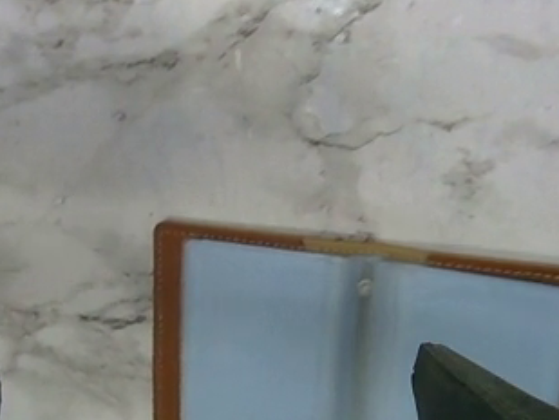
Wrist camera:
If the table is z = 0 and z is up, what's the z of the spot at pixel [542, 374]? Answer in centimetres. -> 1.9 cm
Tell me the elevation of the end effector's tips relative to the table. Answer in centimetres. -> 11.4 cm
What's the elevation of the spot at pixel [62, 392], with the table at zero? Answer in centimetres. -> 0.0 cm
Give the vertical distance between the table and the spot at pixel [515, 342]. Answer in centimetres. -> 1.7 cm
